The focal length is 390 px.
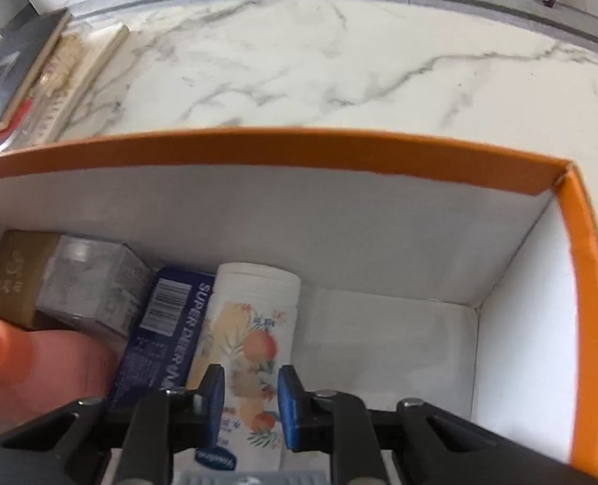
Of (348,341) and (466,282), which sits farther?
(348,341)

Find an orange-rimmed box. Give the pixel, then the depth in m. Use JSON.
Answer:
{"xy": [259, 147], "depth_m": 0.116}

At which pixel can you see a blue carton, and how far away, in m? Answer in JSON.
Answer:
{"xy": [163, 327], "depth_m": 0.191}

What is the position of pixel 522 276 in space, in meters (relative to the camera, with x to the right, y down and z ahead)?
(0.082, 0.010, 0.128)

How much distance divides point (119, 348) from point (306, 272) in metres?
0.108

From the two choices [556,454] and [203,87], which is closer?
[556,454]

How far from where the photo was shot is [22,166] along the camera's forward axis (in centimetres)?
13.8

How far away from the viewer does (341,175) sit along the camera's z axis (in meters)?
0.121

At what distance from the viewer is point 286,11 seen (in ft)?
1.178

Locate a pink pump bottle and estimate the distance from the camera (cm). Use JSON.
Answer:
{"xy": [47, 369], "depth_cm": 14.7}

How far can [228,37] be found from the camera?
1.143 ft

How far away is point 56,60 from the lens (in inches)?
13.28

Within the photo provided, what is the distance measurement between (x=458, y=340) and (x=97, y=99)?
1.208 ft

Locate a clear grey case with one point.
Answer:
(95, 279)

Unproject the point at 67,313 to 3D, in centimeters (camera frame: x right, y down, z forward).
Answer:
(-11.5, 3.4, 17.1)

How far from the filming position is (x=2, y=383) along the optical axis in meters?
0.127

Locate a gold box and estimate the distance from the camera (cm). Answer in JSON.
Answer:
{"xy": [12, 274], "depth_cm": 18.5}

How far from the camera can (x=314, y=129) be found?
0.355ft

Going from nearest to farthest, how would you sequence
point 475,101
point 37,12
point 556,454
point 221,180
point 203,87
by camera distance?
point 556,454 < point 221,180 < point 475,101 < point 203,87 < point 37,12

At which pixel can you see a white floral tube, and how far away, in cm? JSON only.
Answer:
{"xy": [253, 316], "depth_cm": 17.5}

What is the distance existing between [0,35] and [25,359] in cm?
259.0

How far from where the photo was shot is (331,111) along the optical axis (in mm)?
274

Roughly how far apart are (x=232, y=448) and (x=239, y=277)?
7.9cm
